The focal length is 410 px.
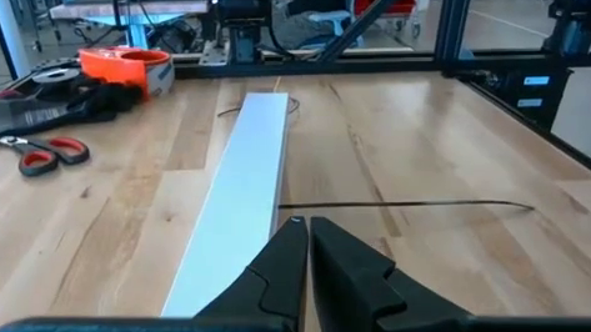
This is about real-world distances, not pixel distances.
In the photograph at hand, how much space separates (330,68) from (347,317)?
2.329 feet

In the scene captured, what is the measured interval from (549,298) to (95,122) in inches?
21.76

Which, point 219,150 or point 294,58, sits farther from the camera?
point 294,58

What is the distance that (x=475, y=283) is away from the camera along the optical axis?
0.304m

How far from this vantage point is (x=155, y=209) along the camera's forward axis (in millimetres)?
379

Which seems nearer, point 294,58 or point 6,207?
point 6,207

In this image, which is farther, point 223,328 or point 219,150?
point 219,150

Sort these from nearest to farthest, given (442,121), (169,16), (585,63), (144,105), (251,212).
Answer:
(251,212)
(442,121)
(144,105)
(585,63)
(169,16)

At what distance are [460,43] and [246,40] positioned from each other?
1.249ft

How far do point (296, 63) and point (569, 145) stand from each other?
1.435 ft

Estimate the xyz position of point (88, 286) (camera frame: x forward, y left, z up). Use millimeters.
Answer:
(294, 156, -90)

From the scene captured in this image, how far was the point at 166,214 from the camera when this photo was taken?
1.225ft

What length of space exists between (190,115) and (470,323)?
0.573 m

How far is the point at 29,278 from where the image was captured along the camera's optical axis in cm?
29.9

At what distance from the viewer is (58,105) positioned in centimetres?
55.7

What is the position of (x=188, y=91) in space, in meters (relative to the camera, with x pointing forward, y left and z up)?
(0.665, 0.180, 0.124)

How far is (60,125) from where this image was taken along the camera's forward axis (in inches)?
21.37

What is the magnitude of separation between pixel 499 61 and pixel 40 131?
30.08 inches

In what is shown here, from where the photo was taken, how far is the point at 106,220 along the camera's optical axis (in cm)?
36.3

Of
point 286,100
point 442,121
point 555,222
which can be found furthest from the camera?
point 442,121

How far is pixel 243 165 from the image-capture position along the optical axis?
36.1 cm

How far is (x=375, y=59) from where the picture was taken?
76.5 centimetres

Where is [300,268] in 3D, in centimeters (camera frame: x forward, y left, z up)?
(7.3, -0.1, -1.9)
